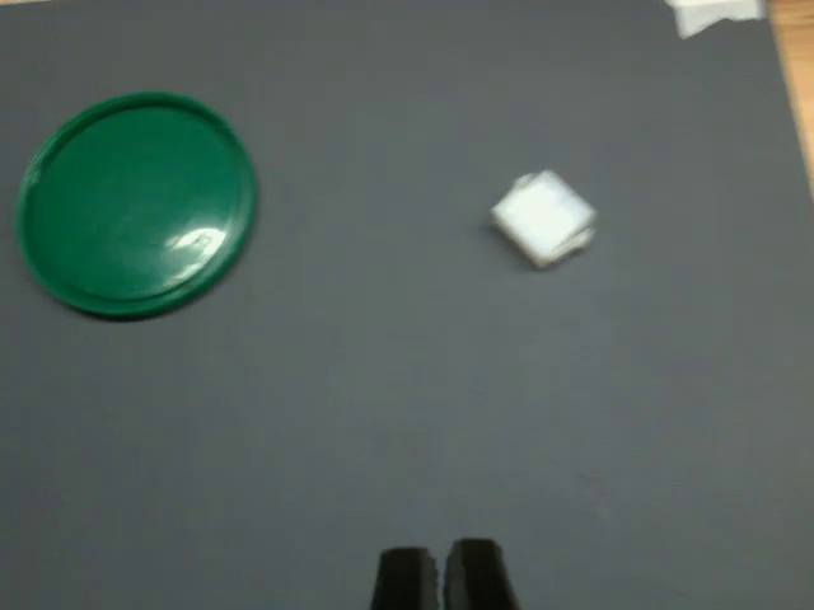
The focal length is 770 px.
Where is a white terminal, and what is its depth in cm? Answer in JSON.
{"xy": [543, 217], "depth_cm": 26.2}
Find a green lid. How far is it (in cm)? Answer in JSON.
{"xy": [137, 202], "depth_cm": 28.8}
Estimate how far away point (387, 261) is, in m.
0.275
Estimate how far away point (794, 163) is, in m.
0.273
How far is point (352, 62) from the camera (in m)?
0.306
